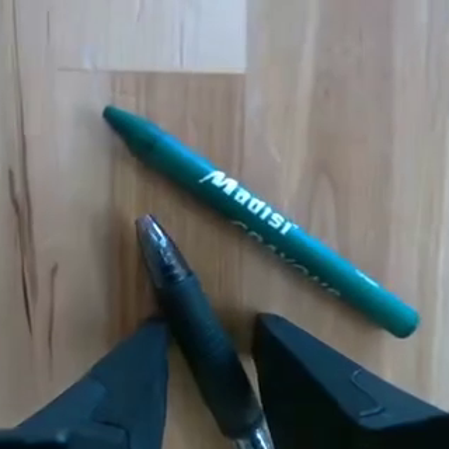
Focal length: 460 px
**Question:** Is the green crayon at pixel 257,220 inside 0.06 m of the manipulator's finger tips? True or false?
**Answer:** true

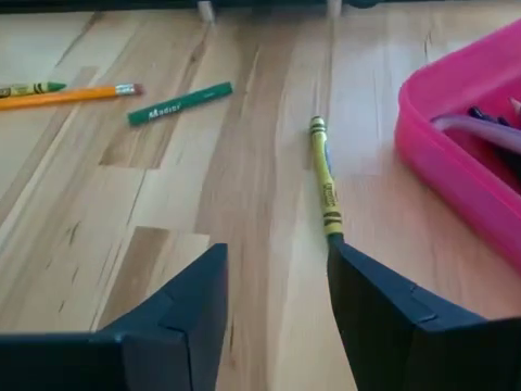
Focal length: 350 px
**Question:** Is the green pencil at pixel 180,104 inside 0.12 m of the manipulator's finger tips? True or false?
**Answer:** false

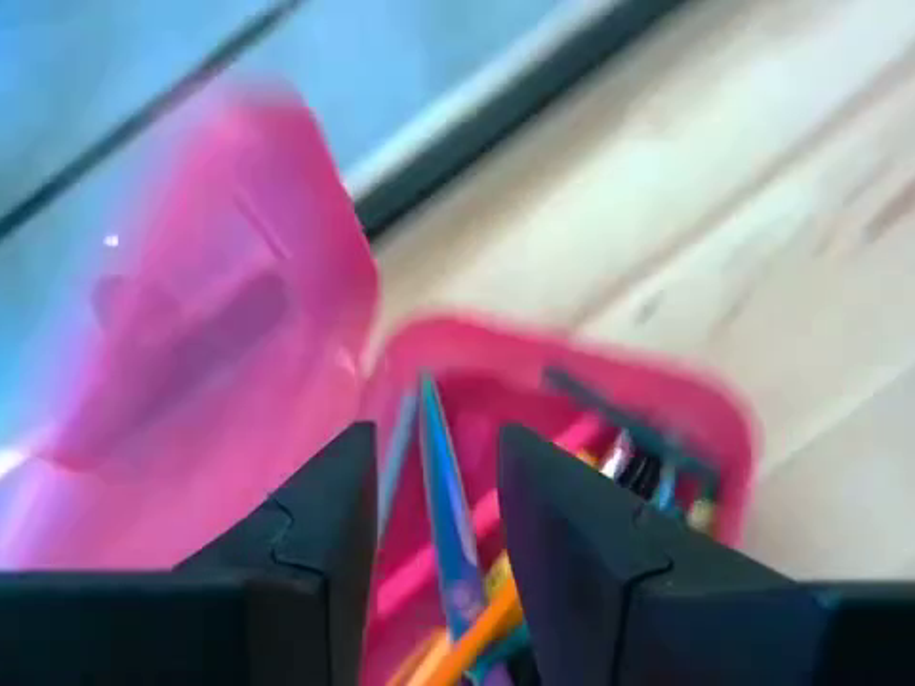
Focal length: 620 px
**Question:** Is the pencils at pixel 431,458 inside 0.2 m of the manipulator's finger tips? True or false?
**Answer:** true

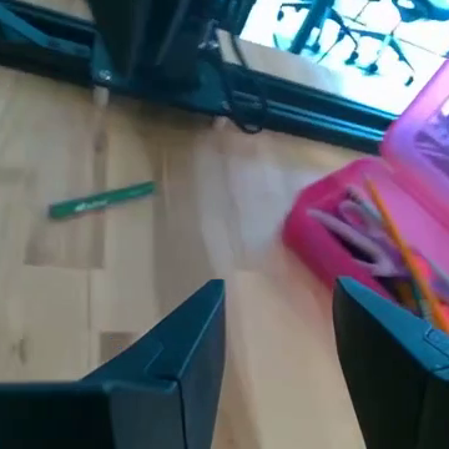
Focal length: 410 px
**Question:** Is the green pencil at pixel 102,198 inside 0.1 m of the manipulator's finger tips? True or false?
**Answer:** false

